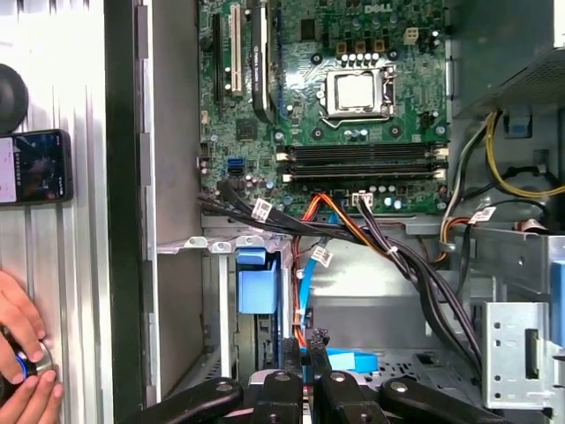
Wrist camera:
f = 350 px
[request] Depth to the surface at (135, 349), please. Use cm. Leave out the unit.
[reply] 20.3
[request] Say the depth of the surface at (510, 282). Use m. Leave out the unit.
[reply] 0.229
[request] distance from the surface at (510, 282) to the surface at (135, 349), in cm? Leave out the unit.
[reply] 24.1
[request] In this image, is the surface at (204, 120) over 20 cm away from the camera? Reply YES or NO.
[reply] YES
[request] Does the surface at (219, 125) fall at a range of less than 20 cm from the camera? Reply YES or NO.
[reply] NO
